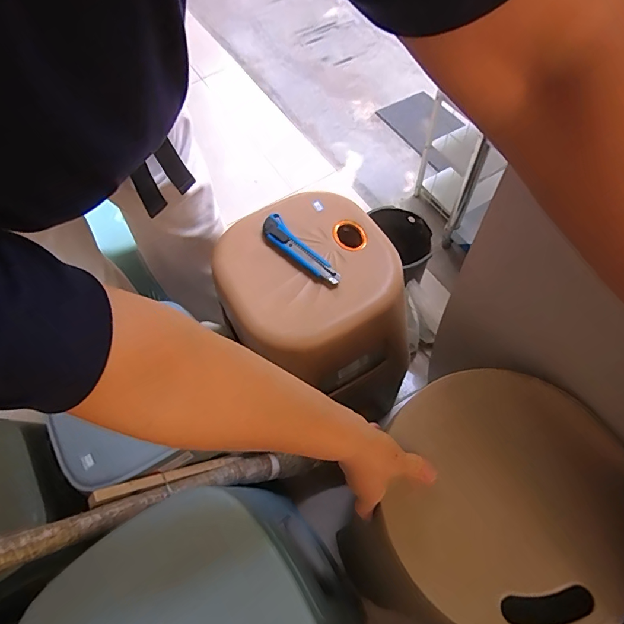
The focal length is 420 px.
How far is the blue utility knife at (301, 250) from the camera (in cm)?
64.5
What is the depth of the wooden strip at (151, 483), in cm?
65.3
